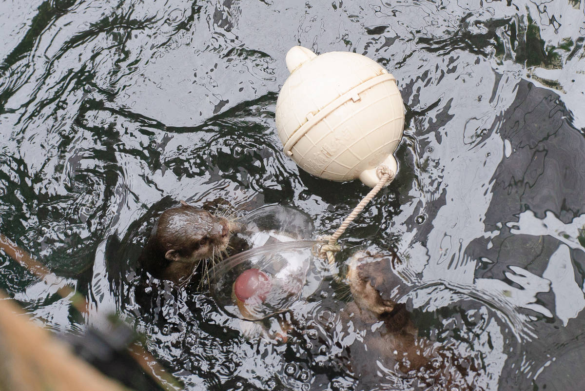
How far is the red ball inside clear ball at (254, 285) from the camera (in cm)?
288.5
